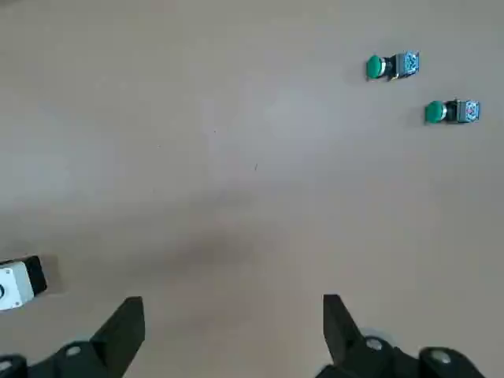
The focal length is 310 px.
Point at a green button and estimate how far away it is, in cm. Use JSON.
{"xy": [436, 109], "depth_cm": 52.7}
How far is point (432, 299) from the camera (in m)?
0.588
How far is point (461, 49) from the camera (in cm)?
53.3
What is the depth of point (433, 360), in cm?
8.8
